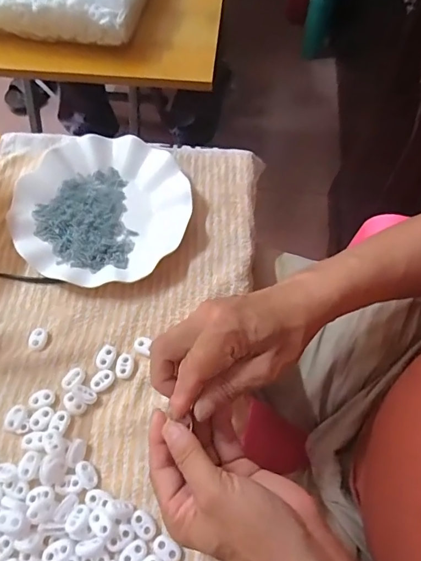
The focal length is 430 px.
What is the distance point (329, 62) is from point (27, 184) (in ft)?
4.148

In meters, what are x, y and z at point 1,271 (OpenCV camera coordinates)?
(-0.211, -0.009, 0.432)

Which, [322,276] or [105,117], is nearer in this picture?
[322,276]

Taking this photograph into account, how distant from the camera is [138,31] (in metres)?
0.637

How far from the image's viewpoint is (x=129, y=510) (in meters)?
0.332

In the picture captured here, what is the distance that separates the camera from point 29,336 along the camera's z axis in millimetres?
400

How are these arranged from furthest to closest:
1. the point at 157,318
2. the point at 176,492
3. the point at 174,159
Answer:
the point at 174,159 > the point at 157,318 > the point at 176,492

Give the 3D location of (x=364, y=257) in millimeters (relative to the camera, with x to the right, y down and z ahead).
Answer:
(128, -19, 364)

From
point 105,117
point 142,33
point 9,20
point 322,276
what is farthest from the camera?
point 105,117

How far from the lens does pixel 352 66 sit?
1.485 m

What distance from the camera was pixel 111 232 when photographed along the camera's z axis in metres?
0.449

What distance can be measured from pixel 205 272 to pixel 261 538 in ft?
0.804

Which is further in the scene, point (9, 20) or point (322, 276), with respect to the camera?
point (9, 20)

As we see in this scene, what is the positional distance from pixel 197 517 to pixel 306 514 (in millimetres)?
76

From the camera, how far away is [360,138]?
151.4 cm

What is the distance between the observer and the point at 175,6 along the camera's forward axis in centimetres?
70.9

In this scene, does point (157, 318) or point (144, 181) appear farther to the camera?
point (144, 181)

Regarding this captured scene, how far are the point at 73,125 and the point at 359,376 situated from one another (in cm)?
91.1

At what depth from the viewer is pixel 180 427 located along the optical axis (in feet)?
1.036

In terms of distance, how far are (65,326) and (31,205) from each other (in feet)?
0.464

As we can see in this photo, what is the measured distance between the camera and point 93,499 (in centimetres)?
33.7

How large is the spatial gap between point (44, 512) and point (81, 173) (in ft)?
1.107

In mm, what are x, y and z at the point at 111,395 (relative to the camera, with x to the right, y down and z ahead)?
(-89, 102, 381)
